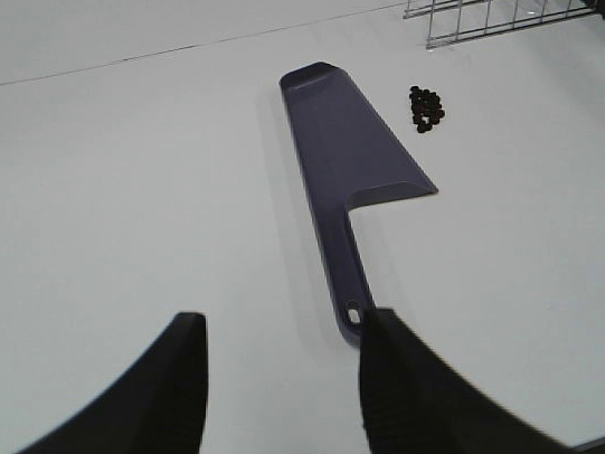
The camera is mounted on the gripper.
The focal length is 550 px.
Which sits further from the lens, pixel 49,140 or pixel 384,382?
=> pixel 49,140
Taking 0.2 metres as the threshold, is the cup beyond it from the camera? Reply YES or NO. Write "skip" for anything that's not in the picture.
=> skip
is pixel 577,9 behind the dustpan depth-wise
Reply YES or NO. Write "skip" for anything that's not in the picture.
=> YES.
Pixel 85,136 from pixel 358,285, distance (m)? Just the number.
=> 0.343
